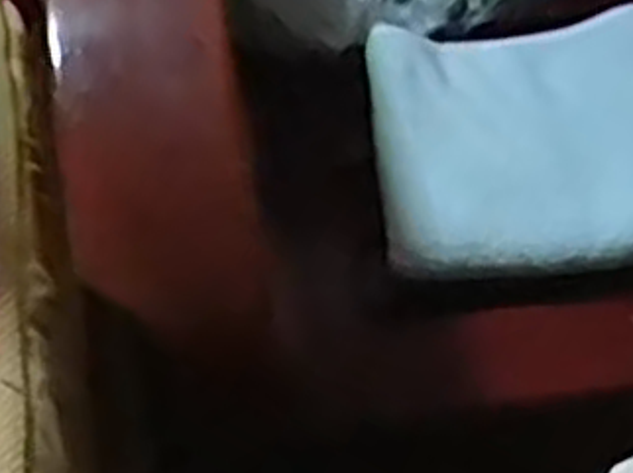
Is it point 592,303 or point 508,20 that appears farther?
point 508,20

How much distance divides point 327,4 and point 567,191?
0.203 metres

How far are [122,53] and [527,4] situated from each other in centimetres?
42.6

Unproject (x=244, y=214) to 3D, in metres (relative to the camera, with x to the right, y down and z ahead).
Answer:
(-0.028, -0.008, 0.503)

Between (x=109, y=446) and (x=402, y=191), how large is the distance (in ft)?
0.678

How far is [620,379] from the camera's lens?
2.215 feet

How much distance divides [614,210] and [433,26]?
0.737 ft

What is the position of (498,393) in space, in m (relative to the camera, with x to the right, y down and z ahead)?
(0.096, 0.084, 0.672)

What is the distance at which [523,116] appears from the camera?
29.13 inches

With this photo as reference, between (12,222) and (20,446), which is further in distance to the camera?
(12,222)

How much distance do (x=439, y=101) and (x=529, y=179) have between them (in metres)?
0.085

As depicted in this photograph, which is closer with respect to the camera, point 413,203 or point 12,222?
point 12,222

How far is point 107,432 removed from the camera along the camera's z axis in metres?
0.657

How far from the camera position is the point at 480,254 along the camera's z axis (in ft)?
2.219

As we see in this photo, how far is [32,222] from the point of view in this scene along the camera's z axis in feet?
2.035

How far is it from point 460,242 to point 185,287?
0.214m

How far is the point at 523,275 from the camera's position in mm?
679

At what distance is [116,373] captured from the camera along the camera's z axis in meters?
0.644

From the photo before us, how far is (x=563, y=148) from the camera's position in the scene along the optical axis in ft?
2.360

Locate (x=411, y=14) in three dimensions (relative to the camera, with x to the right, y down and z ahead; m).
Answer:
(0.063, -0.145, 0.842)

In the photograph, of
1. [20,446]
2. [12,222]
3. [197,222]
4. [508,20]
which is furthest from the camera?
[508,20]

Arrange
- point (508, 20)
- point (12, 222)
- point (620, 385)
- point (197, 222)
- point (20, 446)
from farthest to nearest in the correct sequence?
point (508, 20)
point (620, 385)
point (12, 222)
point (20, 446)
point (197, 222)

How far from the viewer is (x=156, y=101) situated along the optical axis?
1.641ft
